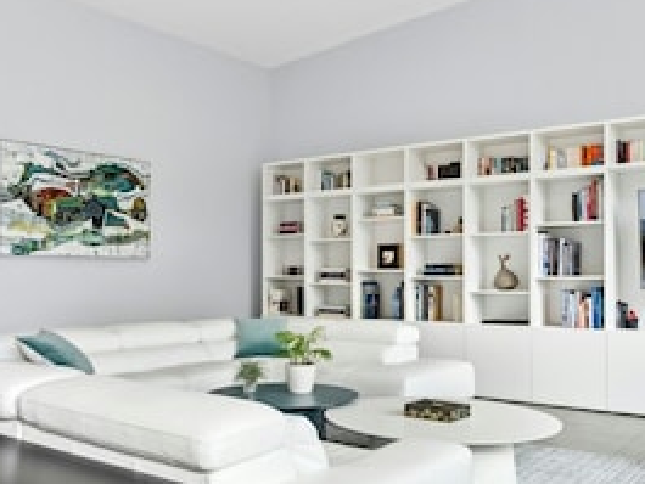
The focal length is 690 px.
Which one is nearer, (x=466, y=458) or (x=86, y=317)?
(x=466, y=458)

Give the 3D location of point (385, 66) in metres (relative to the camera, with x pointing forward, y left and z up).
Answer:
(6.61, -0.58, 1.64)

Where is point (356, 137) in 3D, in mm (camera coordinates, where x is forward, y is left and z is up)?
(6781, -317, 1006)

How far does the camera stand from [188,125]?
6.54 metres

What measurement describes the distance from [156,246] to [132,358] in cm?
177

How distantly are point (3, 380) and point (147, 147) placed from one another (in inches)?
166

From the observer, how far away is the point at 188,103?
657 cm

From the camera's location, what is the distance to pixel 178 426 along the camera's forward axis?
159 centimetres

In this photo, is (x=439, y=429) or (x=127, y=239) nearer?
(x=439, y=429)

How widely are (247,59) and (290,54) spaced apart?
459 millimetres

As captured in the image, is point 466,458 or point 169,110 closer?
point 466,458

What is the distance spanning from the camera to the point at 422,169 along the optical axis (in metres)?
6.17

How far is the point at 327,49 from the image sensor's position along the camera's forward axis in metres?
7.04

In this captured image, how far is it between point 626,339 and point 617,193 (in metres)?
1.12

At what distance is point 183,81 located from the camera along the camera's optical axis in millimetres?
6527

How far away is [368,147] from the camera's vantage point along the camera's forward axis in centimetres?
671

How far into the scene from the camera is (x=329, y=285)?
6733 mm

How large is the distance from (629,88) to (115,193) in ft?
13.5

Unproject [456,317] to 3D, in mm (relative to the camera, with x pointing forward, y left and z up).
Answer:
(5882, -1120, -645)

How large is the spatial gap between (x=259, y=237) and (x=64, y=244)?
90.1 inches

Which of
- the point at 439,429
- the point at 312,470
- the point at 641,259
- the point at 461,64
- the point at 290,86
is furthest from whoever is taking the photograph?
the point at 290,86

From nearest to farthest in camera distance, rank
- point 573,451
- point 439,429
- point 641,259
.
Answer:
point 439,429 → point 573,451 → point 641,259

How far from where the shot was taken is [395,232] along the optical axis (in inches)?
253
